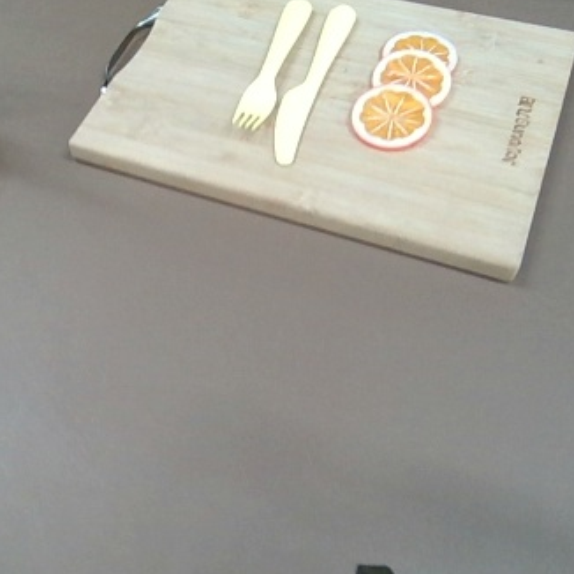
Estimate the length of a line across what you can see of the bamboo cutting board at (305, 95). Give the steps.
Actual size ≈ 31.9 cm
Edges: (139, 52), (546, 158)
Apparent size = sqrt((546 - 139)^2 + (158 - 52)^2) = 421 px
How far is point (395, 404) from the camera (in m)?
0.405
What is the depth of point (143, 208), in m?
0.494
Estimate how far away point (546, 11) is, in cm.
56.1
